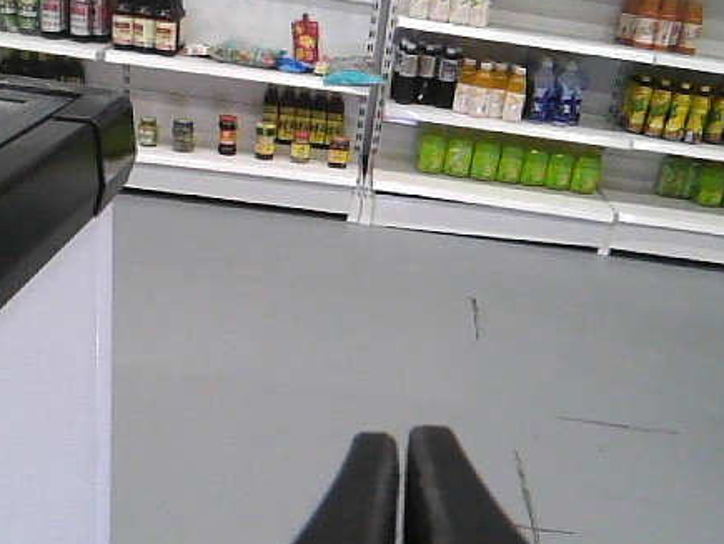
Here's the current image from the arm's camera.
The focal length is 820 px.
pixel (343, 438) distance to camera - 171 centimeters
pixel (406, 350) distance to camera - 210 centimeters
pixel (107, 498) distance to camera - 89 centimeters
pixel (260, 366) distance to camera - 193 centimeters
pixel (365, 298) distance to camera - 234 centimeters
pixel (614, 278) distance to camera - 274 centimeters
